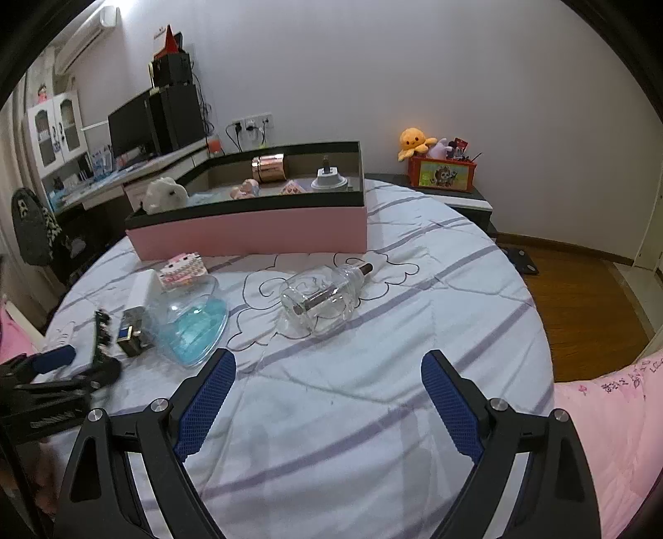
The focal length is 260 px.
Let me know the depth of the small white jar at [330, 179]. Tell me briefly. Depth: 0.225 meters.
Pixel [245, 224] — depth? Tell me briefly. It's about 0.212 meters away.
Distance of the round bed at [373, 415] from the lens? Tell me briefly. About 0.114 meters from the camera.
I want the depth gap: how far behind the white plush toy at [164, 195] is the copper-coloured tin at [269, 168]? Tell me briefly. Something like 0.124 meters.
